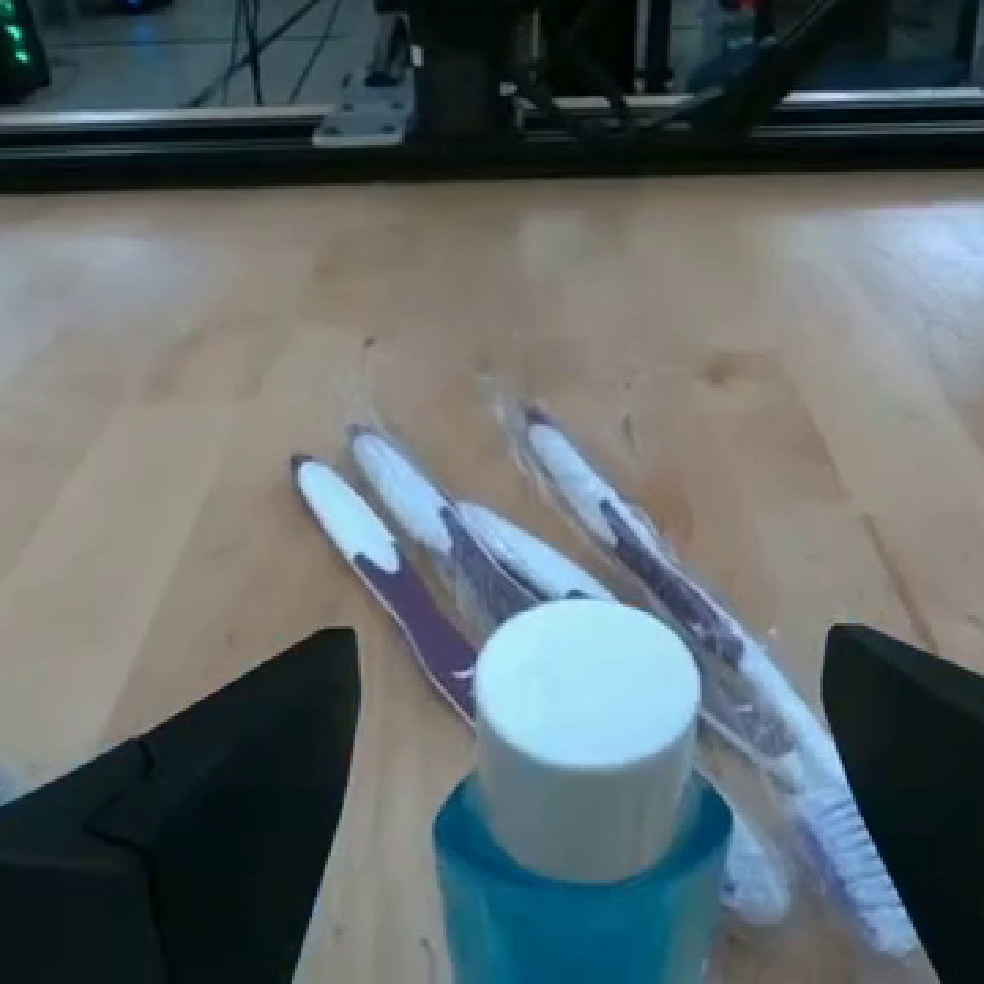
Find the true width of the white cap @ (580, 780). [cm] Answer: Approx. 2.1cm
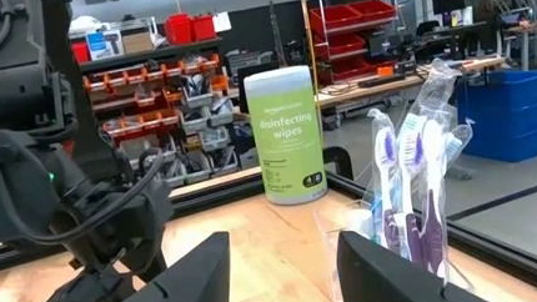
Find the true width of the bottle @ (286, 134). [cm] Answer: Approx. 11.1cm
